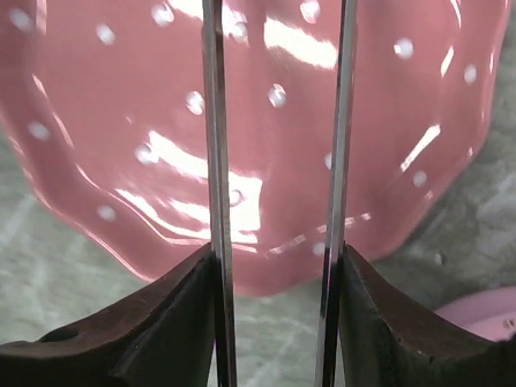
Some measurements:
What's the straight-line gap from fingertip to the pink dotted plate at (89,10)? 0.126 m
